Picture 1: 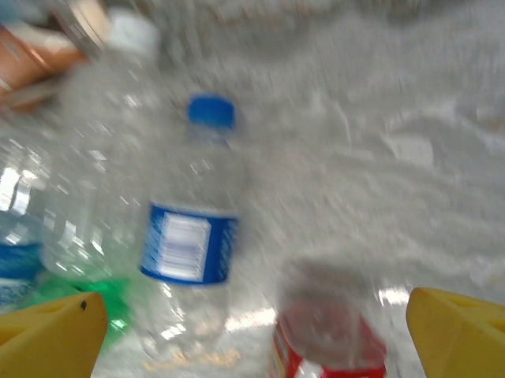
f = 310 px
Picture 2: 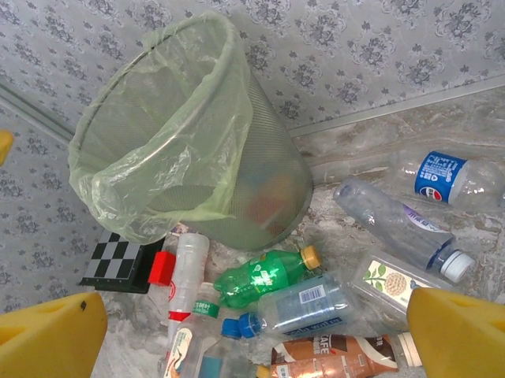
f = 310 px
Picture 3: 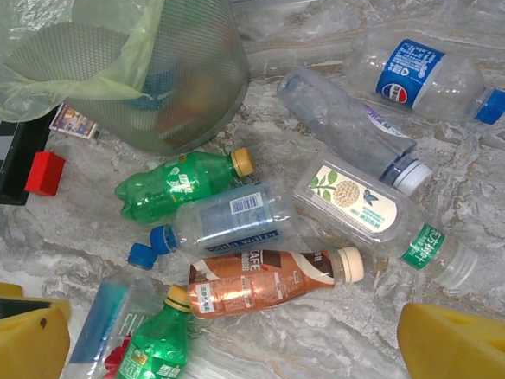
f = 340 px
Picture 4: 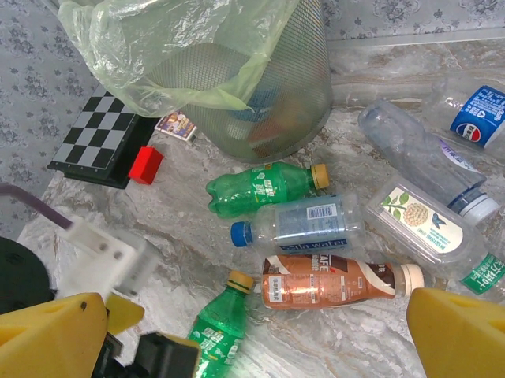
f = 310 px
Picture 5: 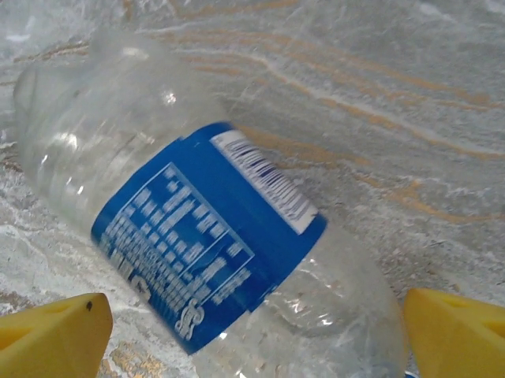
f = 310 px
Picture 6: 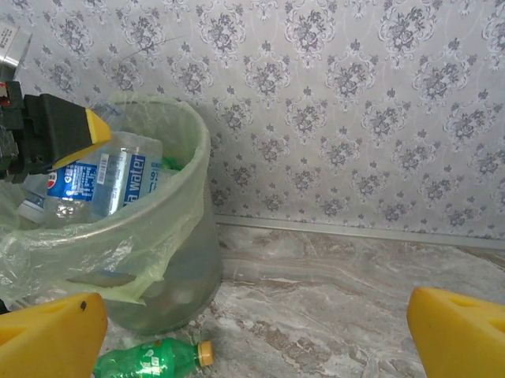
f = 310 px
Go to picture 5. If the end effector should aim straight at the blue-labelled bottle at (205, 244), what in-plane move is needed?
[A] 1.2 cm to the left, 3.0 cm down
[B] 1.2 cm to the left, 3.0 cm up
B
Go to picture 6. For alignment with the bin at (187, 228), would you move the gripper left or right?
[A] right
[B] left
B
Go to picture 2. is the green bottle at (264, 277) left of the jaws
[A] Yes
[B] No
B
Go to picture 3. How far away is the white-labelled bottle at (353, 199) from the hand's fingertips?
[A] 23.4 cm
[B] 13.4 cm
A
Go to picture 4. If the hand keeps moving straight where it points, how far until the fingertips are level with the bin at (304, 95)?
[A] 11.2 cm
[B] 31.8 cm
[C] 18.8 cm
B
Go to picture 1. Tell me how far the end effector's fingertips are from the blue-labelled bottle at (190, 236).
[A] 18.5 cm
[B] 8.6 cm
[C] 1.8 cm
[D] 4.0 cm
B
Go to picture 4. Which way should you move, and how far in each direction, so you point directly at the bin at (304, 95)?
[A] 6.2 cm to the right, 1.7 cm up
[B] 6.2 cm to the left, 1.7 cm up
A
